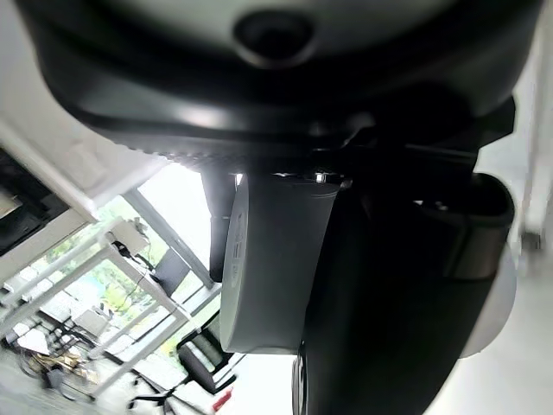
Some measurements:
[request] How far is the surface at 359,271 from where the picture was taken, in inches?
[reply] 2.5 inches.
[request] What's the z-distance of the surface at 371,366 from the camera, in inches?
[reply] 2.5 inches.
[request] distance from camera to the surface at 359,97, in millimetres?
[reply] 53 millimetres.
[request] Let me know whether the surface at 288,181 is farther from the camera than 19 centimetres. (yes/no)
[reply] No.
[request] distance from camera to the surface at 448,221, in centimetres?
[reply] 5.5 centimetres.
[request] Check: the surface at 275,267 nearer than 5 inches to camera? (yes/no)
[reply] Yes.
